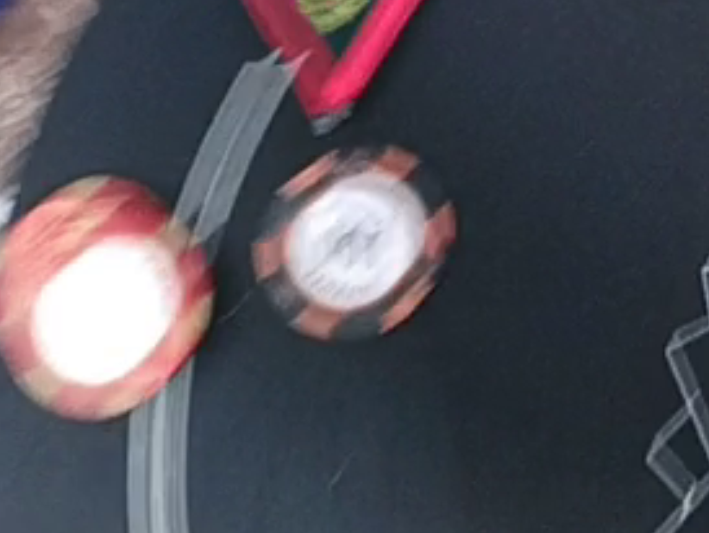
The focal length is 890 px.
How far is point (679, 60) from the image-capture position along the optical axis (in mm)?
211

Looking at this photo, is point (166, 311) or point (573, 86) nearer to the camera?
point (166, 311)

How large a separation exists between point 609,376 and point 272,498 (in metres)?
0.08

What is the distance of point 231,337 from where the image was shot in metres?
0.20

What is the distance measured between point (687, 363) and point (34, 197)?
0.16 meters

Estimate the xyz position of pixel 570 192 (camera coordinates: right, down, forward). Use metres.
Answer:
(0.052, -0.017, 0.207)

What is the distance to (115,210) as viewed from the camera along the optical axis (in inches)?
7.47

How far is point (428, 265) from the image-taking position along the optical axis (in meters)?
0.20

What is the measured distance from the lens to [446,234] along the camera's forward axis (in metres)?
0.20

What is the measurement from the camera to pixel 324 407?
0.20m

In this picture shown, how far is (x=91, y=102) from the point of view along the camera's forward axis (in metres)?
0.20

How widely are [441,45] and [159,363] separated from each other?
0.326 ft

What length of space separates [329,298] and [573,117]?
0.07 metres

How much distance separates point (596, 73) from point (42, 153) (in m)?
0.14

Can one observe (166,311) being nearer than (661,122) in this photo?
Yes

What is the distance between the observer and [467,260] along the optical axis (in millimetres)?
205

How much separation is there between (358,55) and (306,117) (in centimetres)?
1.9

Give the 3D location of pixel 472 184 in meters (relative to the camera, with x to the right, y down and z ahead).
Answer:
(0.028, -0.019, 0.206)

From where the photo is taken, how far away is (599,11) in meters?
0.21

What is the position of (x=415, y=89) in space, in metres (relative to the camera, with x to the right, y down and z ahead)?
(0.014, -0.042, 0.207)
